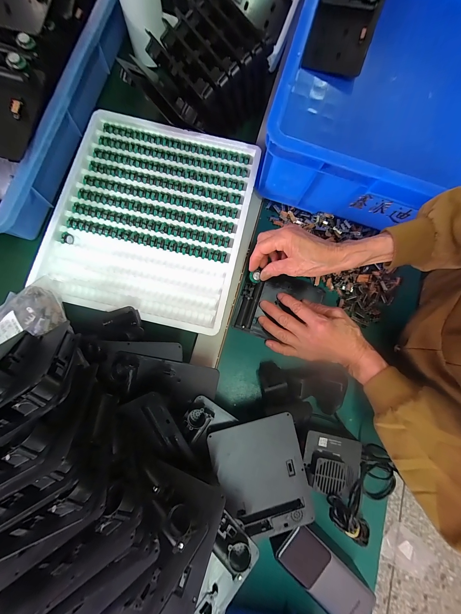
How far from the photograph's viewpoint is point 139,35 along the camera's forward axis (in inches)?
15.13

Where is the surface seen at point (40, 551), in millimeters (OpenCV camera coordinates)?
(-139, 179, 169)

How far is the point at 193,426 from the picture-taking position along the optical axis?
283mm

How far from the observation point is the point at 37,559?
0.166 m

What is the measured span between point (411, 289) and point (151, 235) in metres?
0.437

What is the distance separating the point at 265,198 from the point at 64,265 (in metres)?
0.340

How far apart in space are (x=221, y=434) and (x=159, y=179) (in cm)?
39.0

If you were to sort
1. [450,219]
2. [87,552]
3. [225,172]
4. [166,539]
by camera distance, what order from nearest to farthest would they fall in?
1. [87,552]
2. [166,539]
3. [450,219]
4. [225,172]

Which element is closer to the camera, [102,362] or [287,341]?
[102,362]

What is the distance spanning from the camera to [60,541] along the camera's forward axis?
0.559 feet

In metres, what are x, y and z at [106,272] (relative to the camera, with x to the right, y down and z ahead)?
(-0.187, -0.052, 0.348)

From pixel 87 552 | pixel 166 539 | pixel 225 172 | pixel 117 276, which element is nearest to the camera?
pixel 87 552

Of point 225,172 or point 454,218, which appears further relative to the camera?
point 225,172

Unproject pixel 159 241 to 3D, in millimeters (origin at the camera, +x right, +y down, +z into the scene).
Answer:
(-109, -102, 356)

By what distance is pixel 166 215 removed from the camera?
0.364 metres

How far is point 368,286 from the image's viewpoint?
0.377 m

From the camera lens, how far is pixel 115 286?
1.157 ft

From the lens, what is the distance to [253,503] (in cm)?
28.3

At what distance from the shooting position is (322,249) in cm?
29.4

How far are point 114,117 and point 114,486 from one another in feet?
1.695

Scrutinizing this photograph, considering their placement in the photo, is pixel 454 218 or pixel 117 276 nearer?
pixel 454 218

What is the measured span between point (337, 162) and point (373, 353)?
255 millimetres

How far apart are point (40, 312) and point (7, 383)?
0.115m
